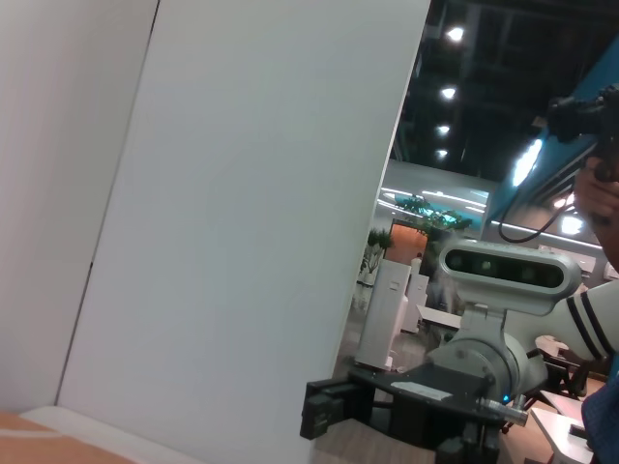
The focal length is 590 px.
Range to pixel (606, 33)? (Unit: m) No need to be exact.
Looks like 3.83 metres.
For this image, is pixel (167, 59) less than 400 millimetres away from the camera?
no
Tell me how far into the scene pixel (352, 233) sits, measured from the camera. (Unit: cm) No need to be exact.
Roughly 78 centimetres.
